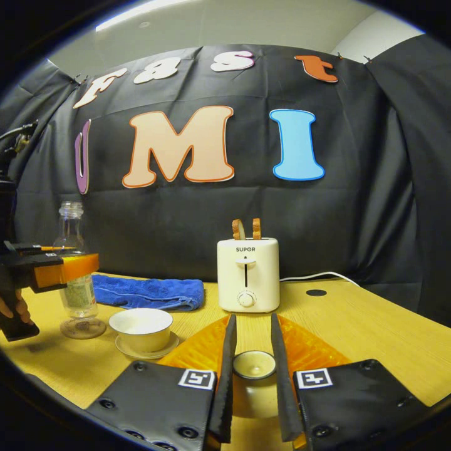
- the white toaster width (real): 0.127 m
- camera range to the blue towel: 0.424 m
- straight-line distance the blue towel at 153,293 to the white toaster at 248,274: 0.249 m
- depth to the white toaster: 0.387 m
